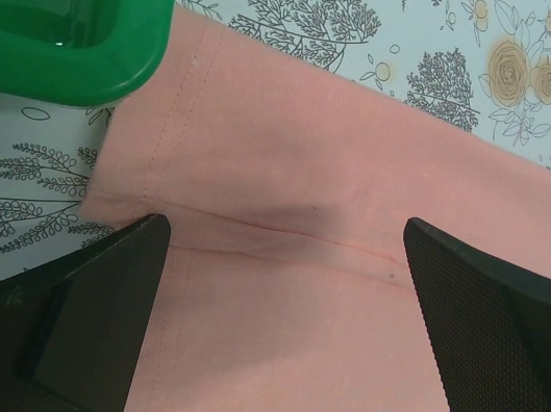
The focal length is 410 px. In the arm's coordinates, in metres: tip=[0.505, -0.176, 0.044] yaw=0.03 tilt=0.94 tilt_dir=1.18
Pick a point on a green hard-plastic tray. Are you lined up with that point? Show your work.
Green hard-plastic tray: pixel (69, 1)
Spot straight below the gripper: (254, 216)
Gap right in the image ~ -0.068 m
Gap up in the image ~ 0.076 m
Image right, in the arm's axes = (cos(yaw), sin(yaw)) = (cos(0.03), sin(0.03)) = (1.000, 0.030)
Image up, in the arm's axes = (-sin(yaw), cos(yaw)) = (-0.030, 1.000)
Move = gap right * image right + gap up * image up = -0.068 * (1.000, 0.030) + 0.076 * (-0.030, 1.000) = (-0.070, 0.074) m
Goal = tip + move = (0.505, -0.176) + (-0.070, 0.074) = (0.435, -0.102) m
Distance to move = sqrt((-0.070)**2 + 0.074**2) = 0.102 m
Lined up (within 0.02 m)? 0.102 >= 0.02, so no
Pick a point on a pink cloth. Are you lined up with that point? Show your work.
Pink cloth: pixel (286, 173)
Spot straight below the gripper: (254, 216)
Gap right in the image ~ 0.014 m
Gap up in the image ~ 0.019 m
Image right, in the arm's axes = (cos(yaw), sin(yaw)) = (cos(0.03), sin(0.03)) = (1.000, 0.030)
Image up, in the arm's axes = (-sin(yaw), cos(yaw)) = (-0.030, 1.000)
Move = gap right * image right + gap up * image up = 0.014 * (1.000, 0.030) + 0.019 * (-0.030, 1.000) = (0.013, 0.019) m
Goal = tip + move = (0.505, -0.176) + (0.013, 0.019) = (0.518, -0.157) m
Distance to move = sqrt(0.013**2 + 0.019**2) = 0.023 m
Lined up (within 0.02 m)? 0.023 >= 0.02, so no
